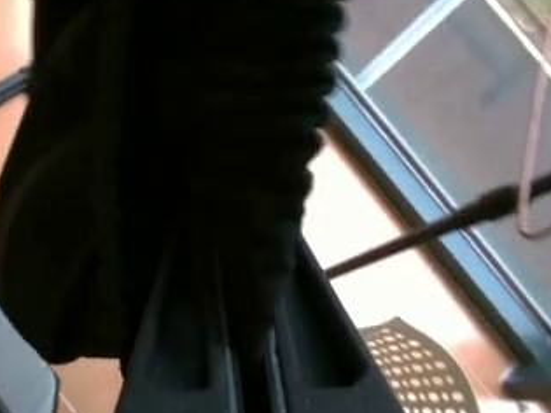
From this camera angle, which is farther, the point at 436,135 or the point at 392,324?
the point at 436,135

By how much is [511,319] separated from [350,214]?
1.513ft

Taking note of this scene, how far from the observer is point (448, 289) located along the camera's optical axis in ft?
4.96

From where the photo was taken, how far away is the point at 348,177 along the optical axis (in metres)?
1.49

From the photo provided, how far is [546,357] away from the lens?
1466 mm

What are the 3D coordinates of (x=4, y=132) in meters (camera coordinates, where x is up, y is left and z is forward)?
(0.170, 0.610, 1.216)

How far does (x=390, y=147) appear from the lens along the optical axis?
1.48 meters

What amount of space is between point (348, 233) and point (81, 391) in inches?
29.01

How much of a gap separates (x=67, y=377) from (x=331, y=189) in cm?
77.2

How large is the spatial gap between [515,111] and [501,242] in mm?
369

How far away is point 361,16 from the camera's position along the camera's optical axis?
135.9 cm

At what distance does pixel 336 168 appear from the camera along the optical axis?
4.875 ft

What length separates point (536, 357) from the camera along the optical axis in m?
1.48

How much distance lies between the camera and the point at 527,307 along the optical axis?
4.910 ft

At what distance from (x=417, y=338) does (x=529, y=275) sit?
0.49m

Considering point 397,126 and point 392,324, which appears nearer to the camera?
point 392,324

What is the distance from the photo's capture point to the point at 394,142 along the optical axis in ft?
4.87

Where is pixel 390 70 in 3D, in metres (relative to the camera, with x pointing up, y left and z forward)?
(0.313, -0.260, 1.392)

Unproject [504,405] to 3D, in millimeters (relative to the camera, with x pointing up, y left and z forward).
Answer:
(-496, -562, 1490)

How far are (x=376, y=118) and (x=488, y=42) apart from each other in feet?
1.13
